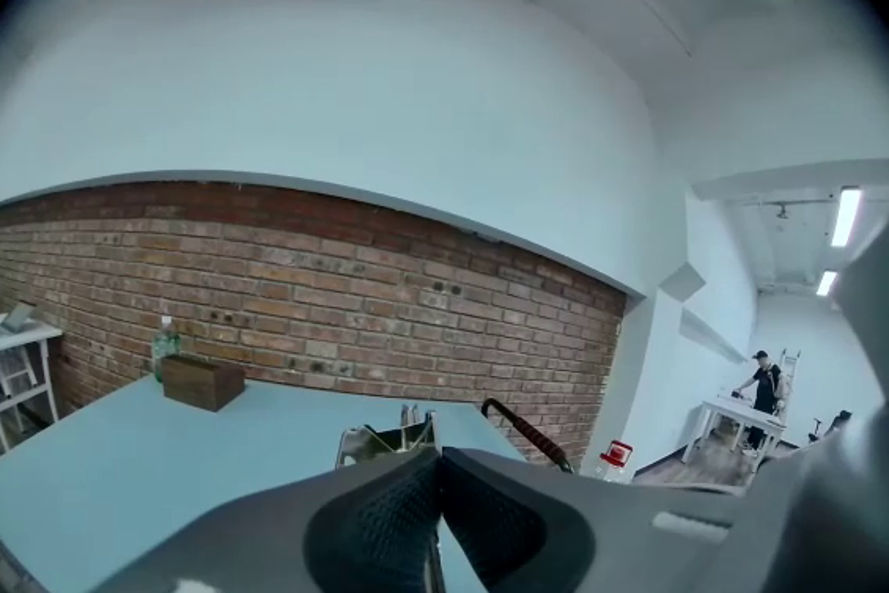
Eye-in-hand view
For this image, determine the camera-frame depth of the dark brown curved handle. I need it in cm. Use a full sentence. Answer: The dark brown curved handle sits 52.8 cm from the camera.
